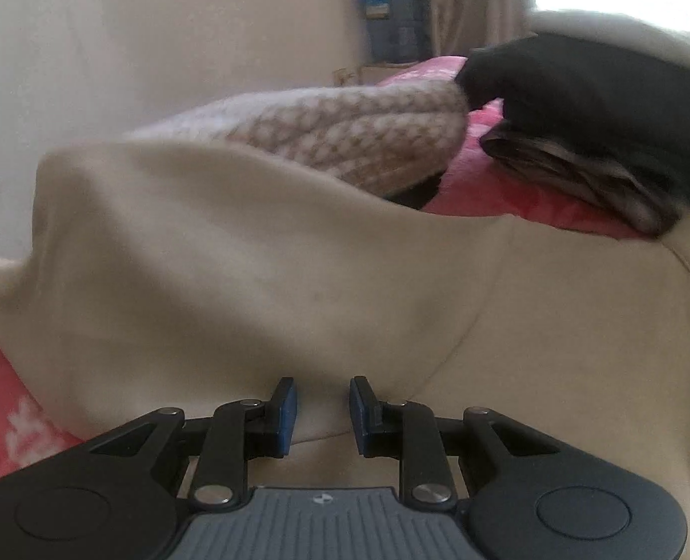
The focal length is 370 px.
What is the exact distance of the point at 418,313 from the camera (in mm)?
156

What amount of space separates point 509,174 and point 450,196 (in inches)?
2.58

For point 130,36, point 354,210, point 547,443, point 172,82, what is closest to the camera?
point 547,443

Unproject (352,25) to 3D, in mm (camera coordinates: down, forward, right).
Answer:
(-1035, 1254, 46)

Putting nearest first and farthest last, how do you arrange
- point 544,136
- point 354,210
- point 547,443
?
point 547,443
point 354,210
point 544,136

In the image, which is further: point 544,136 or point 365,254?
point 544,136

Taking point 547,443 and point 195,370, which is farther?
point 195,370

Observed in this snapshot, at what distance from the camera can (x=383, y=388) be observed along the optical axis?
0.14 metres

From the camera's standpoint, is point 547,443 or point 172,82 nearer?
point 547,443

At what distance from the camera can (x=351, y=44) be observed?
4.287 ft

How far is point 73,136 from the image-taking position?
75.3 centimetres

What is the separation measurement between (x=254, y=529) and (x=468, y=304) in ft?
0.45

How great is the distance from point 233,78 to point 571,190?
3.682ft

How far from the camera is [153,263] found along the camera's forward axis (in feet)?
0.45

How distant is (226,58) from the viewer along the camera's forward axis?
989 mm

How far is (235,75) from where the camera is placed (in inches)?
41.18

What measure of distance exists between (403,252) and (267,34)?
123.4 centimetres

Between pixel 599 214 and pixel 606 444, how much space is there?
0.597 feet

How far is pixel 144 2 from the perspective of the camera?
70.3cm

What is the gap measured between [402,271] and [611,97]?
204mm

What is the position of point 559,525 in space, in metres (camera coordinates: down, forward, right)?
(0.038, 0.042, 0.035)

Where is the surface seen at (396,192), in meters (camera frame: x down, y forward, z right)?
(-0.062, 0.259, 0.037)

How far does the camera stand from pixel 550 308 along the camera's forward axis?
0.17m
